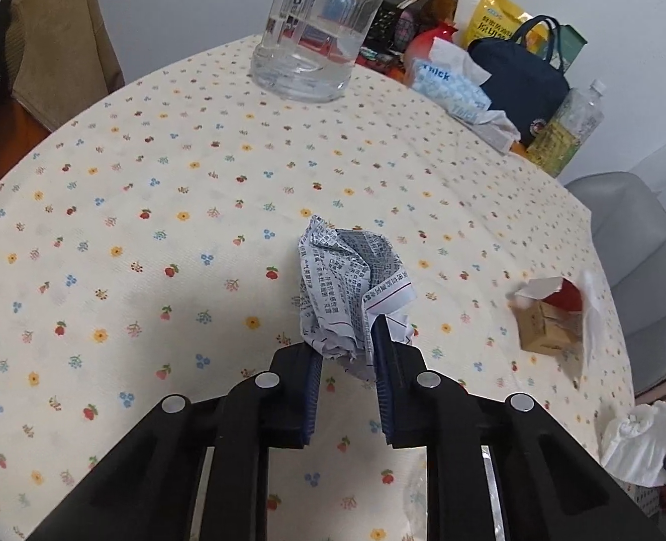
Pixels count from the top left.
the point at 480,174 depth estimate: 34.1 centimetres.
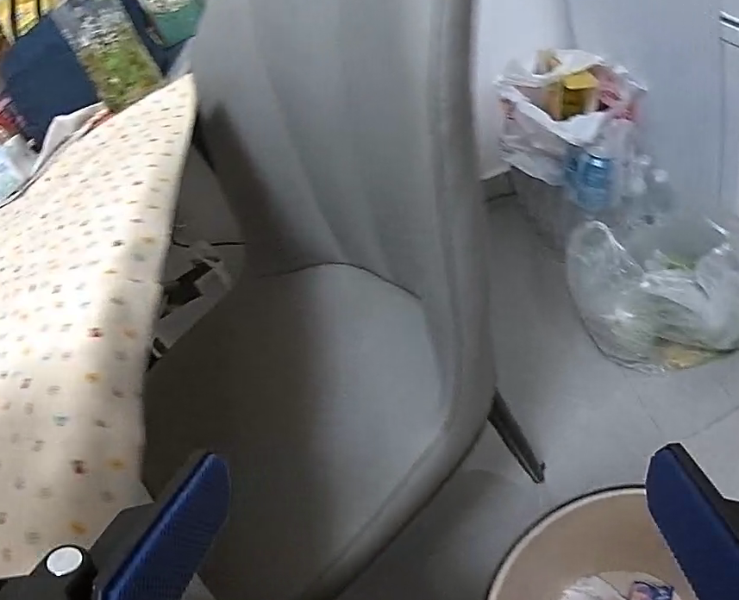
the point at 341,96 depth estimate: 53.3 centimetres.
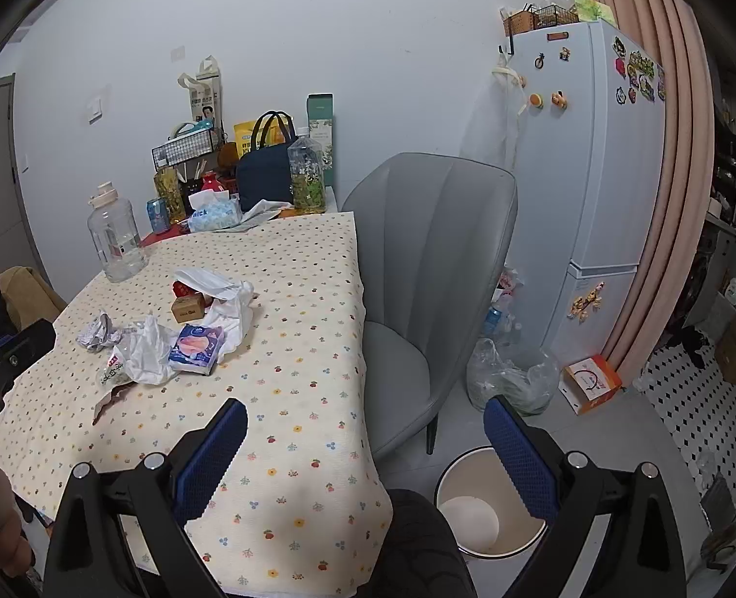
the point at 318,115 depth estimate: 90.0 centimetres.
